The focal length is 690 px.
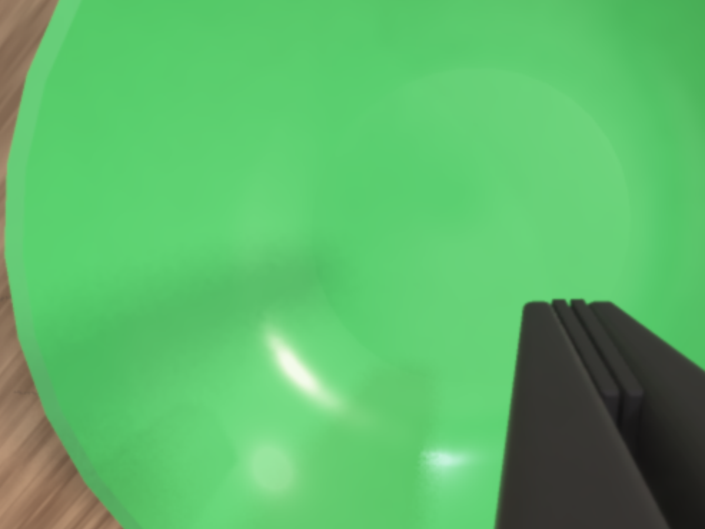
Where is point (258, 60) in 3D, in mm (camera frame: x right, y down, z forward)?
(-19, -42, 146)

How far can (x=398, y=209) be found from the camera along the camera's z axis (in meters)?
0.16

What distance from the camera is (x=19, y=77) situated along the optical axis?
0.525 ft

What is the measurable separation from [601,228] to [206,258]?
0.307 ft

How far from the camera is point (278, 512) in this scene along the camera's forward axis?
16.0cm

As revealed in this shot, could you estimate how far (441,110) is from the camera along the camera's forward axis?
0.518ft

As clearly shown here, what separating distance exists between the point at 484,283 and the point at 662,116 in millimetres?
57

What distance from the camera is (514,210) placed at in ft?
0.54

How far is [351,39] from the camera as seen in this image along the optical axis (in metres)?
0.15

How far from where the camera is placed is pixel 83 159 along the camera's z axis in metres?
0.13

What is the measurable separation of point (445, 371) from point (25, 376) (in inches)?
4.12

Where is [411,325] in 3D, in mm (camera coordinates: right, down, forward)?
(15, 15, 172)

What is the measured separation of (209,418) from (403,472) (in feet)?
0.17

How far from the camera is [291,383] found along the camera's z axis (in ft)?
0.56
